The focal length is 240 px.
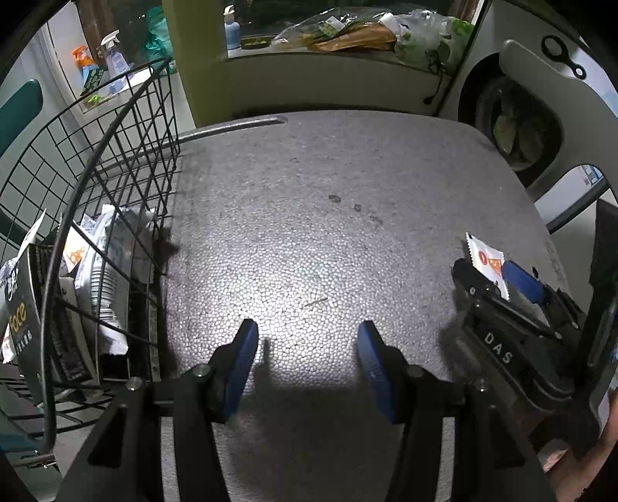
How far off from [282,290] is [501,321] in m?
0.158

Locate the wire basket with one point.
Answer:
[115,162]

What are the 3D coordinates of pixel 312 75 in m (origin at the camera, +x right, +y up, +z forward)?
(0.019, 0.621, 0.600)

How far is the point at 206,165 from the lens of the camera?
0.223m

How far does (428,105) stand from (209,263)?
3.258 feet

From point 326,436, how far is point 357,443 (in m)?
0.024

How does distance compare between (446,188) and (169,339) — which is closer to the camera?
(169,339)

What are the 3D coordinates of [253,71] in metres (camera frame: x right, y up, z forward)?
(-0.168, 0.614, 0.558)

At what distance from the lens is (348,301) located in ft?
0.561

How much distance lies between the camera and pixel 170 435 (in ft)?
0.398

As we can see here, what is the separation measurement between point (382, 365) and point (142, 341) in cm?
13.4

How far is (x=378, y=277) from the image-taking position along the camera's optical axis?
179mm

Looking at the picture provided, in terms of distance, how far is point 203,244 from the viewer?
0.609 ft

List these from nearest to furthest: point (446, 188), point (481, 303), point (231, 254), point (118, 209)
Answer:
point (118, 209) < point (481, 303) < point (231, 254) < point (446, 188)

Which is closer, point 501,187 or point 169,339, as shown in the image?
point 169,339

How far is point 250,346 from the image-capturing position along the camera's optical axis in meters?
0.111

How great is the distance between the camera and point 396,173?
226mm

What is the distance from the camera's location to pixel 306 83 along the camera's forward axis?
63.0cm
